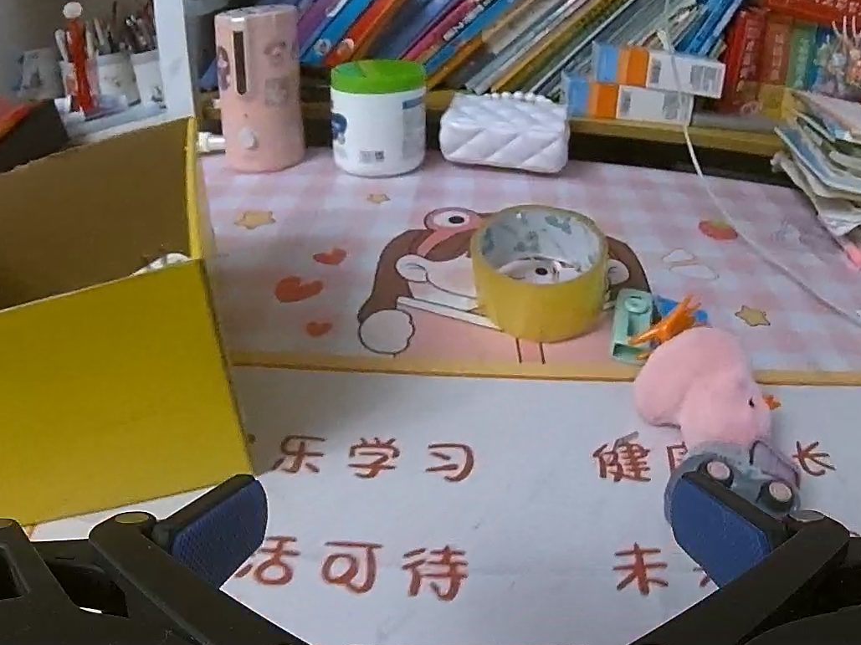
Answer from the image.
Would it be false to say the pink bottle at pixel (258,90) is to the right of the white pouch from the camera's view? yes
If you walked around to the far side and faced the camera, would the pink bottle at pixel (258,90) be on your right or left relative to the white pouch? right
